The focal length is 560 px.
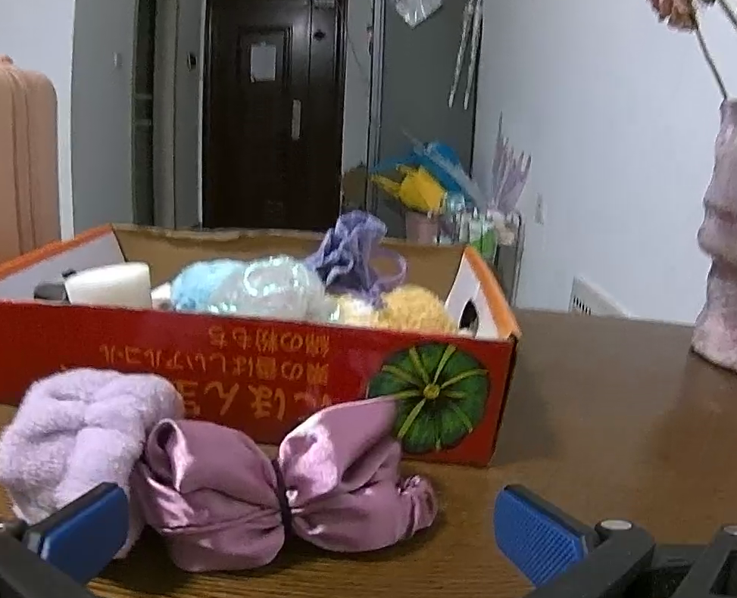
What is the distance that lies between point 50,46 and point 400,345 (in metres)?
2.790

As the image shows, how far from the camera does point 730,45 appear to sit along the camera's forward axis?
0.723m

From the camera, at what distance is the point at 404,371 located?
0.852 feet

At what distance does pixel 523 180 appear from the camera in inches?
76.86

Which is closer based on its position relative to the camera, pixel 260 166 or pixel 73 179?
pixel 73 179

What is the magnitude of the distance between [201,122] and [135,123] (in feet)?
3.715

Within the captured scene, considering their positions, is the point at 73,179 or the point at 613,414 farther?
the point at 73,179

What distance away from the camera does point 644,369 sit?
42.2 cm

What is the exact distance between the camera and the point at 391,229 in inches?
116.84

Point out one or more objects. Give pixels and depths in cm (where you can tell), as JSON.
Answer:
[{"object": "shiny clear ball", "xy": [271, 286]}, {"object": "white roll", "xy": [108, 286], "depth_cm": 34.0}]

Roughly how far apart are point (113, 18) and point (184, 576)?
327.1 cm

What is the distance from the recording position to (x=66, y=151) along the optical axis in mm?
2395

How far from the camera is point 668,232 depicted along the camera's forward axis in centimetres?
98.0

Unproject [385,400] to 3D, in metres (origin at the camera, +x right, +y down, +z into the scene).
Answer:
(0.007, 0.041, 0.226)

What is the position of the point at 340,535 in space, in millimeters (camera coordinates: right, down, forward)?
(-10, 89, 199)

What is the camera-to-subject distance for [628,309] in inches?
44.58

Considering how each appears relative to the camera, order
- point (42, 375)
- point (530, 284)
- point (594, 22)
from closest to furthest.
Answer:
point (42, 375), point (594, 22), point (530, 284)

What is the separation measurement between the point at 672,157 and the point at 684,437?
837 mm
